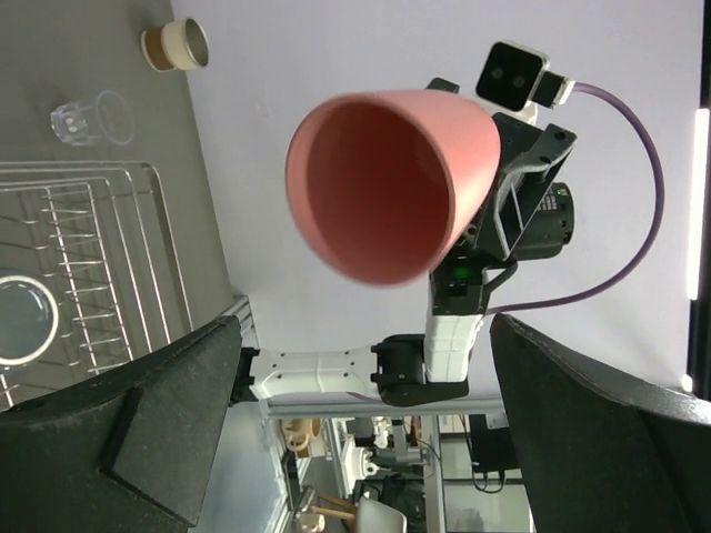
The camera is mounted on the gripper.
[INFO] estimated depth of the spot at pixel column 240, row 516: 34.6 inches
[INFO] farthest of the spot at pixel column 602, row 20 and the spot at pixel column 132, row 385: the spot at pixel column 602, row 20
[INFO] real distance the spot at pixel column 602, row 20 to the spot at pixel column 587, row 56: 2.3 inches
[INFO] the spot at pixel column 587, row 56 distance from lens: 30.3 inches
